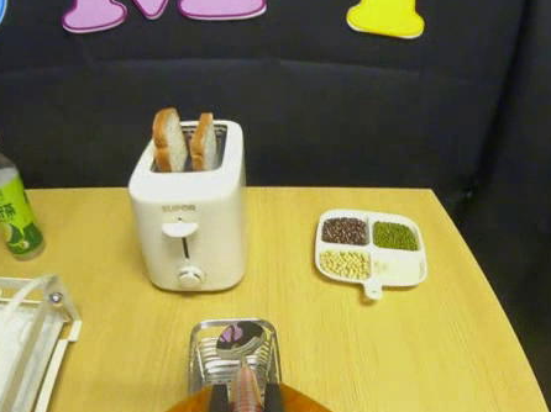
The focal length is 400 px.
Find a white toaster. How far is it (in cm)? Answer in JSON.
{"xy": [188, 205], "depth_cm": 41.1}
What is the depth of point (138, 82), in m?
0.66
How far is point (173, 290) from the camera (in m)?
0.50
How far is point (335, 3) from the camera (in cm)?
59.0
